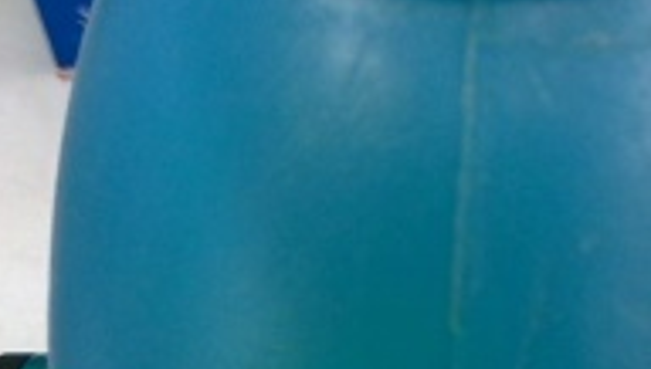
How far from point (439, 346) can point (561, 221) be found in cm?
1.1

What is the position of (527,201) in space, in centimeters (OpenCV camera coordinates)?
(1.3, 0.1, 4.9)

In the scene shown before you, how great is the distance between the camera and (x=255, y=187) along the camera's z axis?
0.165 feet

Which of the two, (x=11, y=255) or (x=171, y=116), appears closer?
(x=171, y=116)

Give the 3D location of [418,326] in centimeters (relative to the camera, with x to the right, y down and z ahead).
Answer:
(0.6, 1.0, 4.9)

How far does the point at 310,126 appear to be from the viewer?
0.163 feet

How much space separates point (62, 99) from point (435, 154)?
0.370m

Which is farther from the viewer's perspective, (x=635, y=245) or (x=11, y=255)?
(x=11, y=255)

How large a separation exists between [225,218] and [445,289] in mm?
16

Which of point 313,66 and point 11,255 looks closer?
point 313,66

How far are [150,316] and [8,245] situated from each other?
0.301m

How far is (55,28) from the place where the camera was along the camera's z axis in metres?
0.385

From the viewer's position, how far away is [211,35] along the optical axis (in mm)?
53

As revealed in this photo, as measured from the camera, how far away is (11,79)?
39.8cm

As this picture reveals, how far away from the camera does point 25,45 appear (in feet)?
1.373

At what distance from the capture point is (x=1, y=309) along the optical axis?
0.987ft

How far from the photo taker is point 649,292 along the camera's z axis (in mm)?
49

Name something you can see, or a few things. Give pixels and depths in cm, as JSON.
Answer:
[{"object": "bottle", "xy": [452, 286], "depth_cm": 4.9}]
